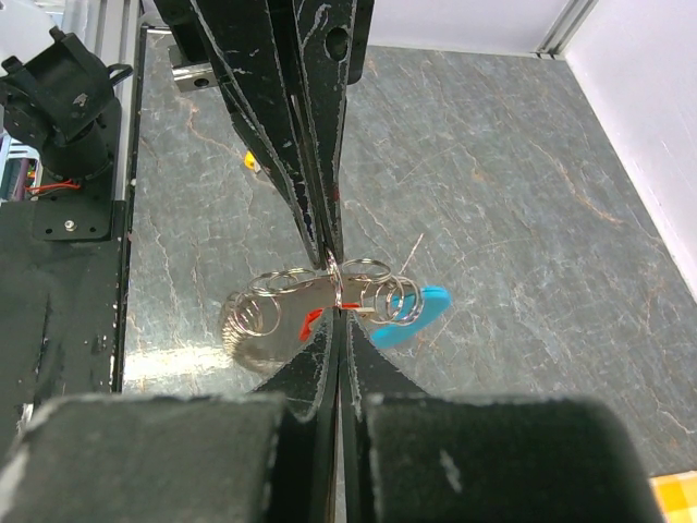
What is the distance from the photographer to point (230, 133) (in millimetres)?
537

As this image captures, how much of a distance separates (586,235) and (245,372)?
0.48 meters

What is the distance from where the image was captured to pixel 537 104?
690 mm

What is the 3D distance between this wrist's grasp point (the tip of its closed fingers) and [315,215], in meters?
0.04

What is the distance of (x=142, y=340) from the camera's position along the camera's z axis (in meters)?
0.41

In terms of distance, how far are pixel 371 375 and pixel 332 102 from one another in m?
0.09

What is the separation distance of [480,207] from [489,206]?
0.045 feet

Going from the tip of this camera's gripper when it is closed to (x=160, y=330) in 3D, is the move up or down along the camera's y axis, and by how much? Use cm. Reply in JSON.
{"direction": "down", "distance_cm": 4.5}

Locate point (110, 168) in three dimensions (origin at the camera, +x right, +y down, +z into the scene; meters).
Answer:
(-0.260, -0.104, 0.466)

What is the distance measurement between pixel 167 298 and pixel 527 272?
42.0 centimetres

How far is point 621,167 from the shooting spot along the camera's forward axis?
0.66 metres

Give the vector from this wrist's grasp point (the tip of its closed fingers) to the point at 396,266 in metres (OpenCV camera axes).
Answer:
(0.061, -0.016, 0.348)

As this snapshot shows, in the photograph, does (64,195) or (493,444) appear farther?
(64,195)

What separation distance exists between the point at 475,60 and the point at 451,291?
0.44 meters

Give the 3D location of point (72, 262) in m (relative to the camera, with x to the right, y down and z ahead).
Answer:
(-0.274, -0.001, 0.422)

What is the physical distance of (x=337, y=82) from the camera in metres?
0.13

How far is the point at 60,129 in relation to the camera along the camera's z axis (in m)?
0.37

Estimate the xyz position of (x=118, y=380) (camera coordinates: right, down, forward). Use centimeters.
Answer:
(-20.8, 10.8, 38.5)

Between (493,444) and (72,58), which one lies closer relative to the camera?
(493,444)

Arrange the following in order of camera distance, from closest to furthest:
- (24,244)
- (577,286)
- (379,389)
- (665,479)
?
(379,389) < (24,244) < (665,479) < (577,286)

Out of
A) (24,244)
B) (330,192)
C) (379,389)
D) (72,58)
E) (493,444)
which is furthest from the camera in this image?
(24,244)

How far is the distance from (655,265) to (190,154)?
0.63 m

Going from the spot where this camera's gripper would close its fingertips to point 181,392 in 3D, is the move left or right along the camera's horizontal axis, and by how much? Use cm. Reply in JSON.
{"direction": "left", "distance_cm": 15.1}

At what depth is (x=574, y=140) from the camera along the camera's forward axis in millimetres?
667

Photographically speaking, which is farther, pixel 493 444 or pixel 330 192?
pixel 330 192

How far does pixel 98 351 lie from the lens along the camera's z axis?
39.2 cm

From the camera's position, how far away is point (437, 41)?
28.47 inches
